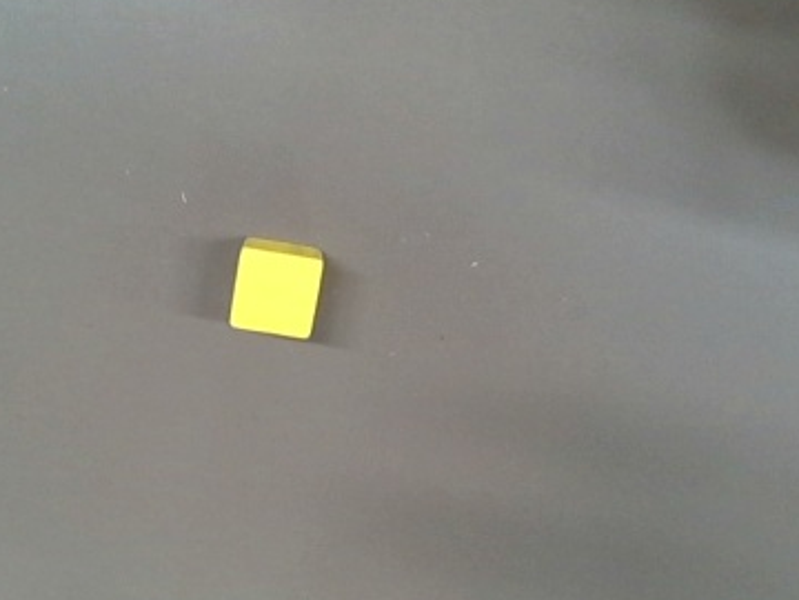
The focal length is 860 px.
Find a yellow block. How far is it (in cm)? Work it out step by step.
Location: (280, 276)
Edges: (269, 331), (284, 244)
Size in the image = √((284 − 269)² + (331 − 244)²) = 88 px
Real size ≈ 5.3 cm
Distance from the camera = focal length × real size ÷ size in the image = 860 × 5.3 ÷ 88 = 51.8 cm
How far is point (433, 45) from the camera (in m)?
0.526
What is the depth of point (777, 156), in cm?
53.3
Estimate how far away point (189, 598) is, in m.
0.620
